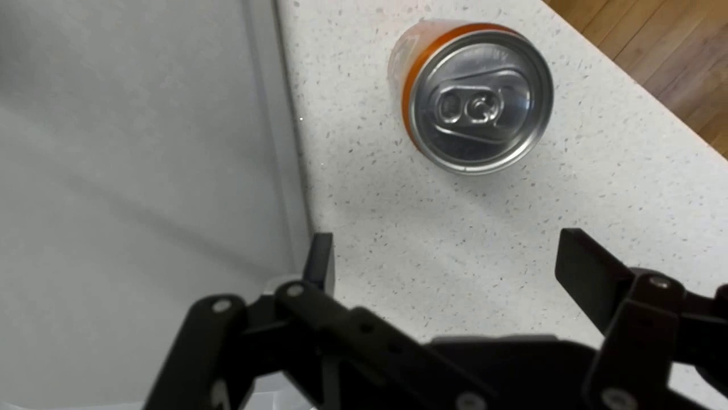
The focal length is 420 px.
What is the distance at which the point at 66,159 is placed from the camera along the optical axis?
0.859 feet

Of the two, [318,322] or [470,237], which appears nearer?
[318,322]

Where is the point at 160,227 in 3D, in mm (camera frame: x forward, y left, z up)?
(283, 142, -19)

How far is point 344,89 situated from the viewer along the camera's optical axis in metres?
0.25

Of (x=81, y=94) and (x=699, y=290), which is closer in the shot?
(x=81, y=94)

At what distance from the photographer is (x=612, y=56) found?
1.09 metres

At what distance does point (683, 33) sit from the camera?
1076mm

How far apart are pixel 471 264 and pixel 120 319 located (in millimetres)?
268

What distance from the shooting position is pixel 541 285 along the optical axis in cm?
31.5

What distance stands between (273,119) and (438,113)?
118mm

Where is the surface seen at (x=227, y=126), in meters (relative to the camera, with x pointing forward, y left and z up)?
(0.256, 0.086, 0.045)

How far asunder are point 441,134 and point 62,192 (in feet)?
0.83

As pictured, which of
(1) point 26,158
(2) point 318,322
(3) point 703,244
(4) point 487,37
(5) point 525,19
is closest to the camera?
(2) point 318,322

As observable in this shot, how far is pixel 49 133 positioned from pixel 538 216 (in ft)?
1.05

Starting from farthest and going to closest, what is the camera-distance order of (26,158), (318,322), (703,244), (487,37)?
(703,244), (26,158), (487,37), (318,322)

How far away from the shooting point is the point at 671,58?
43.39 inches

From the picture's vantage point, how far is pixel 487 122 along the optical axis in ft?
0.52

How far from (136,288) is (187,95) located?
0.500 ft

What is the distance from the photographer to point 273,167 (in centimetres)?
26.8

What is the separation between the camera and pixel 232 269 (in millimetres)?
299

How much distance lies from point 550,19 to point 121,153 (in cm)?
27.1

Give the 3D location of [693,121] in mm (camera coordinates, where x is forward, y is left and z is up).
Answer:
(1169, -916, 223)
